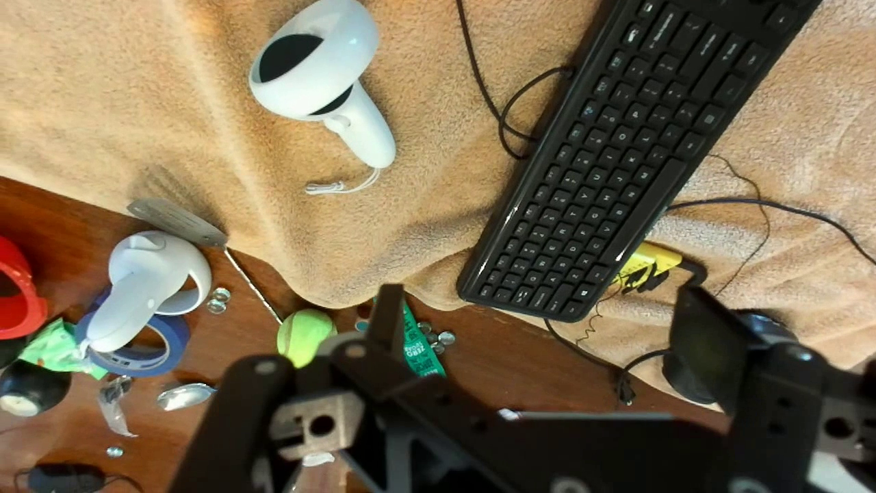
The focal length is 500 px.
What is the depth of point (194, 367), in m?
0.62
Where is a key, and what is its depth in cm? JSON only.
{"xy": [671, 173], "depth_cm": 41.5}
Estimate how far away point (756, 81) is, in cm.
37.6
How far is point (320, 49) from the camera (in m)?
0.31
